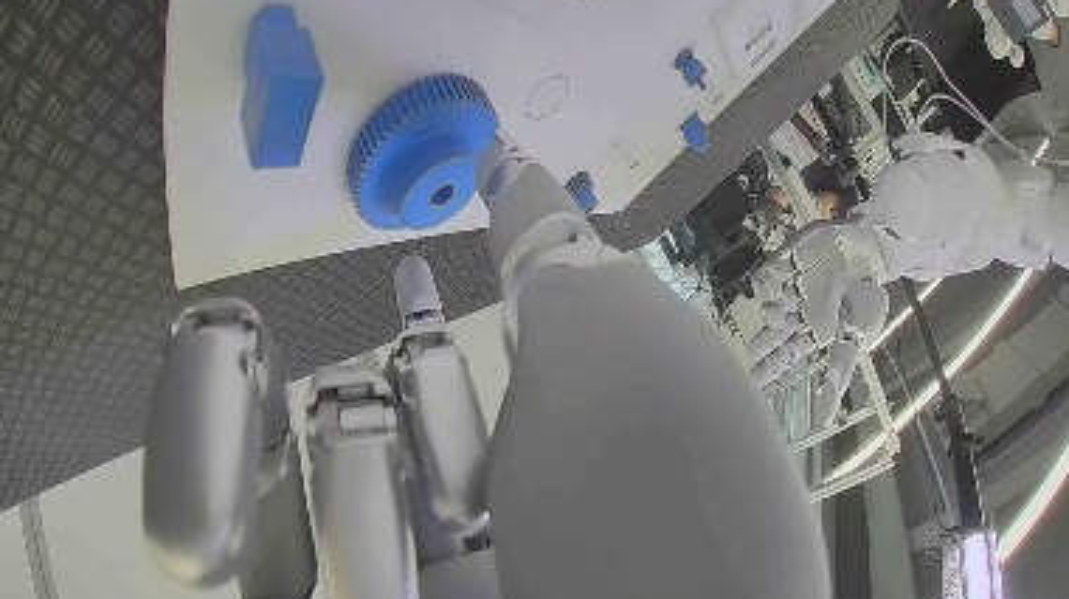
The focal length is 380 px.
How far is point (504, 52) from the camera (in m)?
0.124
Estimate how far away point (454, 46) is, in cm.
10.9
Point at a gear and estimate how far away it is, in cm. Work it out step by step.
Pixel: (423, 147)
Edges: (360, 216), (483, 93)
Size in the image = √((483 − 360)² + (216 − 93)²) = 174 px
Actual size ≈ 5.6 cm
Distance = focal length × actual size / size in the image = 380 × 5.6 / 174 = 12.2 cm
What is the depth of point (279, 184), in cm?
10.7
